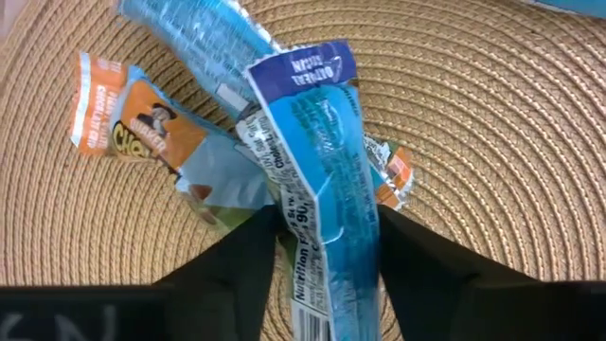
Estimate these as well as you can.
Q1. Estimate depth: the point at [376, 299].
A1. I'd say 9.0 cm.

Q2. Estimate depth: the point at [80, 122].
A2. I'd say 10.4 cm.

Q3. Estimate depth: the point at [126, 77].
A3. I'd say 10.2 cm.

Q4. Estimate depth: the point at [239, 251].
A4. I'd say 7.0 cm.

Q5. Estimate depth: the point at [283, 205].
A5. I'd say 8.4 cm.

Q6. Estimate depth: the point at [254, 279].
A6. I'd say 7.3 cm.

